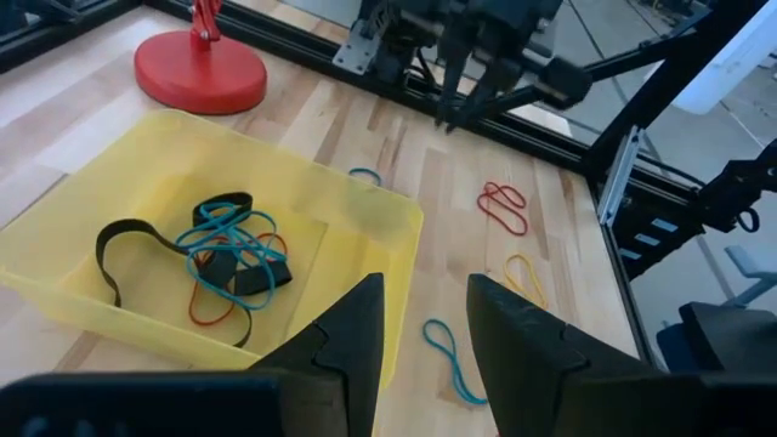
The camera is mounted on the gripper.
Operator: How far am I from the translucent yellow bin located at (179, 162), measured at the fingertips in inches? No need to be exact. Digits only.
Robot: 14
